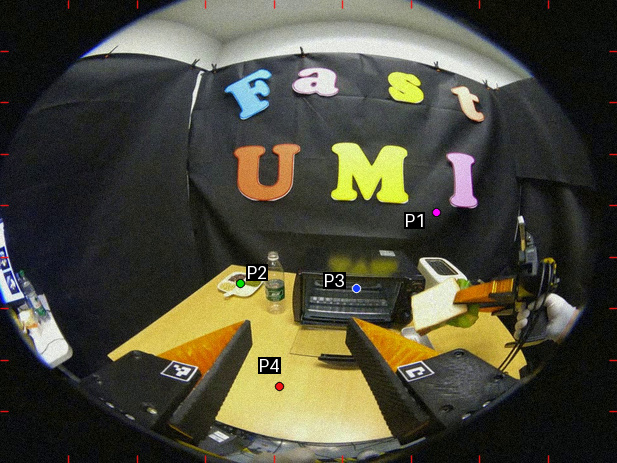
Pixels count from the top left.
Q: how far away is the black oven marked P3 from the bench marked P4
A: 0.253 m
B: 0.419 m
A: B: 0.419 m
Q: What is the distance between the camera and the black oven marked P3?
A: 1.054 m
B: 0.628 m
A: B: 0.628 m
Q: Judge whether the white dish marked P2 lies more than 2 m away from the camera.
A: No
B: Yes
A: A: No
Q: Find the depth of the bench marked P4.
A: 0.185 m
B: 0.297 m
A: B: 0.297 m
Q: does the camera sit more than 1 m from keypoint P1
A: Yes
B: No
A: B: No
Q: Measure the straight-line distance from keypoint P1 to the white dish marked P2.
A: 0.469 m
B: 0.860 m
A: B: 0.860 m
